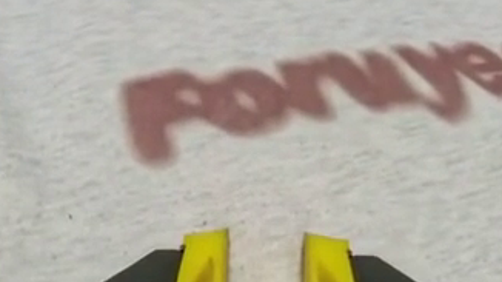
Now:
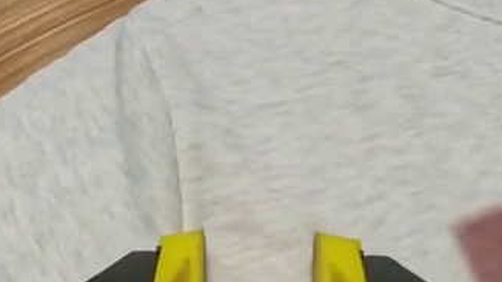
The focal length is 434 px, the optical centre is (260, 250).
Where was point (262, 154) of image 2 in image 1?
out of view
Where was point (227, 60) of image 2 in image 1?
out of view
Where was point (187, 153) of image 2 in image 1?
out of view
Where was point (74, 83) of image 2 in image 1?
out of view
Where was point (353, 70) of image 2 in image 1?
out of view
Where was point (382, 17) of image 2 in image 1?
out of view
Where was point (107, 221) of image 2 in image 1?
out of view
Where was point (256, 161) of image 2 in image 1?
out of view
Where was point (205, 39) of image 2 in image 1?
out of view
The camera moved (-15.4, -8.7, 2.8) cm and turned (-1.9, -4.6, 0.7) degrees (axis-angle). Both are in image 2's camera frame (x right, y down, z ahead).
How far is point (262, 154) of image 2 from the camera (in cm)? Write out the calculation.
Same point in image 1: out of view, so can't triangulate
Depth by eye ≈ 21.1 cm
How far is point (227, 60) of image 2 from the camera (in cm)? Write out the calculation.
Same point in image 1: out of view, so can't triangulate
Depth by eye ≈ 23.5 cm
